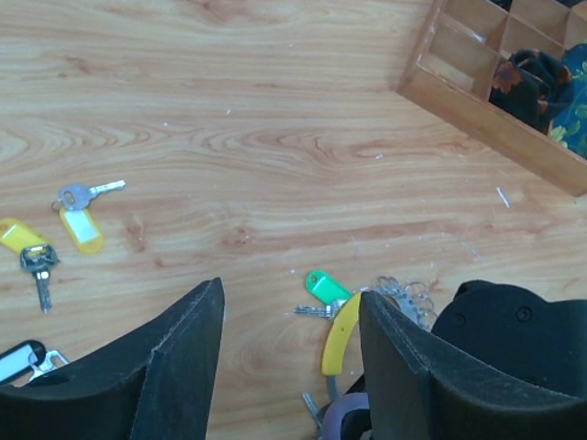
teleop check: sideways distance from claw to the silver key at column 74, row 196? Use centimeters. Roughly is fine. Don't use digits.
eighteen centimetres left

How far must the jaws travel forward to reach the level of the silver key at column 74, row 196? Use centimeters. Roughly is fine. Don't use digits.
nineteen centimetres

